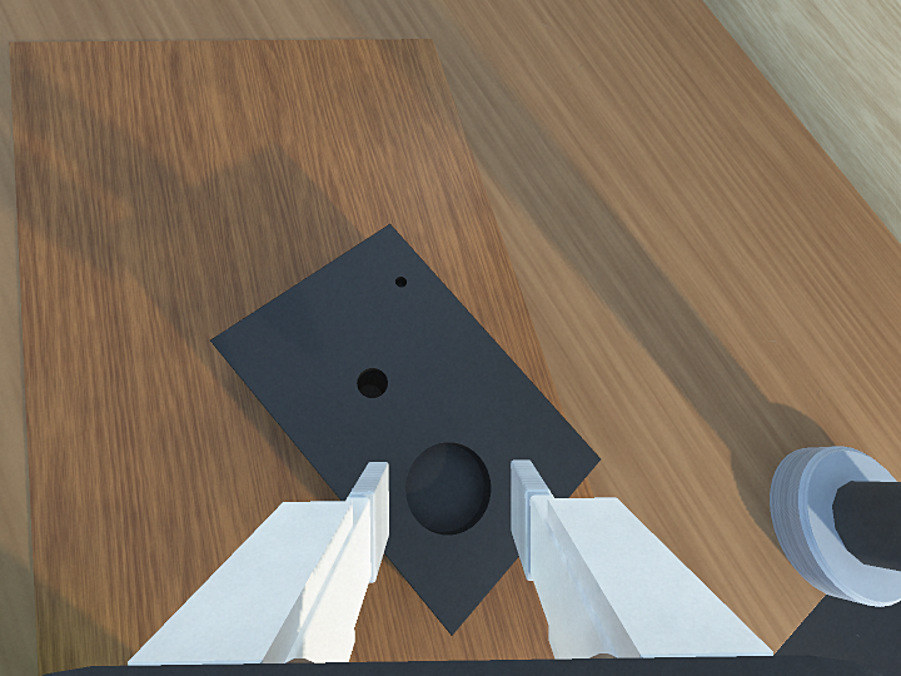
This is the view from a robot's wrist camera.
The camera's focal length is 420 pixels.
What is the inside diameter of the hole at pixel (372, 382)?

About 0.014 m

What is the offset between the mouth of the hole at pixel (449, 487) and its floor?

About 0.011 m

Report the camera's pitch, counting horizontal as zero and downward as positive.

About 68°

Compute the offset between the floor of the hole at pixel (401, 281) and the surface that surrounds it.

About 0.008 m

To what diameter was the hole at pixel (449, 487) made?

About 0.039 m

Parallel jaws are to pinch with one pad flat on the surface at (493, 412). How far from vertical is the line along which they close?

About 0°

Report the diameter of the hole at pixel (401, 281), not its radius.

About 0.006 m

